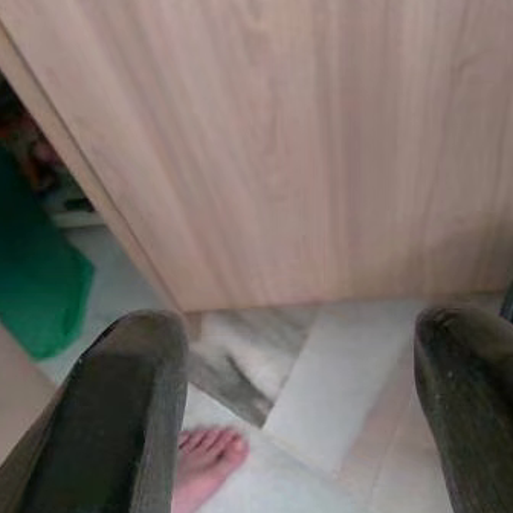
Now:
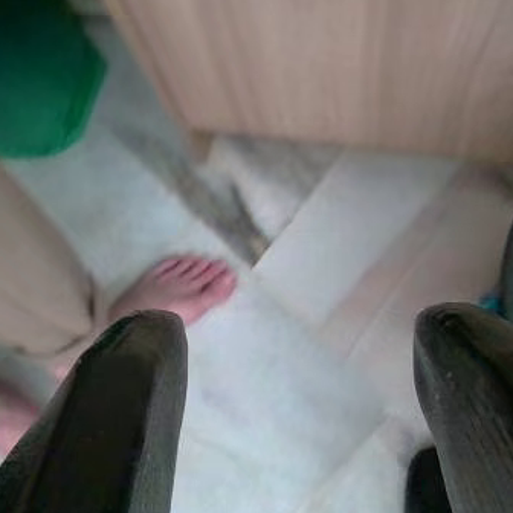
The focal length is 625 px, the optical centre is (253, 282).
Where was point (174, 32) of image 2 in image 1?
[167, 235]
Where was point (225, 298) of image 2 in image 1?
[241, 463]
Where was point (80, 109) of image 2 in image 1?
[76, 310]
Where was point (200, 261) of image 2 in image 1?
[211, 432]
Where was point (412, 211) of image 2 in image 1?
[396, 349]
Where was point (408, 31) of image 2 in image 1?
[365, 204]
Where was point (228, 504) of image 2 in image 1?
out of view
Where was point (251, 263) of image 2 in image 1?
[259, 424]
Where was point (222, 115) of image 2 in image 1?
[212, 295]
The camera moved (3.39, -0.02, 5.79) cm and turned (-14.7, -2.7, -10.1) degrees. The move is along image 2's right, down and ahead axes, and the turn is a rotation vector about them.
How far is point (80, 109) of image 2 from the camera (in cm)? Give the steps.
In image 1: (76, 310)
Lens distortion: small
Without the rotation = (76, 310) rotated by (14.7, 2.7, 10.1) degrees = (115, 119)
Disparity in x = 115 - 80 = 35 px
Pixels from centre = 115 - 253 = -138 px
Depth = (focal length × move right - pixels from centre × move ahead) / disparity = (625 × 3.39 - (-138) × 5.79) / 35 = (2118.75 - (-799.02)) / 35 = 2917.77 / 35 = 83.4 cm
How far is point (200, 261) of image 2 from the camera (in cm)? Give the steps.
In image 1: (211, 432)
Lens distortion: small
Without the rotation = (211, 432) rotated by (14.7, 2.7, 10.1) degrees = (230, 263)
Disparity in x = 230 - 200 = 30 px
Pixels from centre = 230 - 253 = -23 px
Depth = (focal length × move right - pixels from centre × move ahead) / disparity = (625 × 3.39 - (-23) × 5.79) / 30 = (2118.75 - (-133.17)) / 30 = 2251.92 / 30 = 75.1 cm
